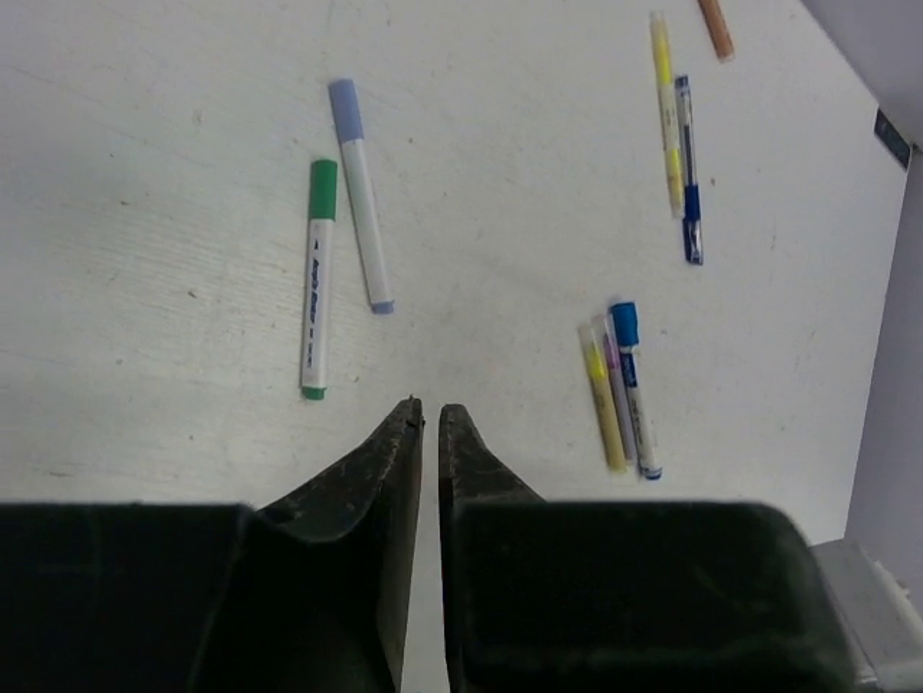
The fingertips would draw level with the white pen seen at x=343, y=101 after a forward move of 20 cm.
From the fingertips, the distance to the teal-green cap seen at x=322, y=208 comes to 17 cm.
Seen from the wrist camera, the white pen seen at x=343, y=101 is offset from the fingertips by 5 cm left.
